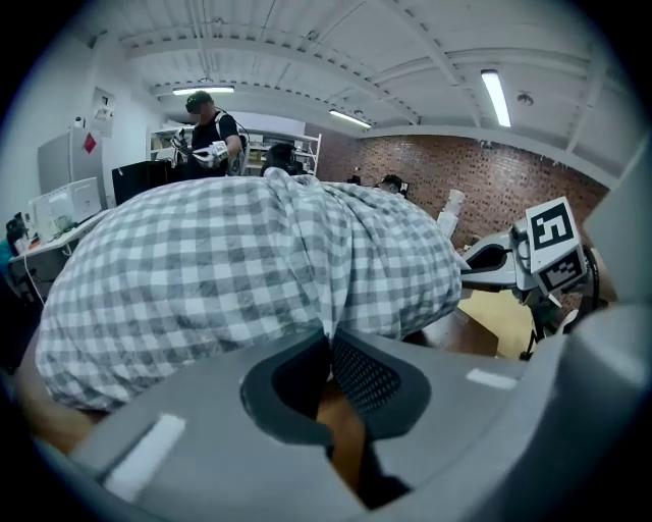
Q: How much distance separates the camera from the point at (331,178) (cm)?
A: Approximately 491.4 cm
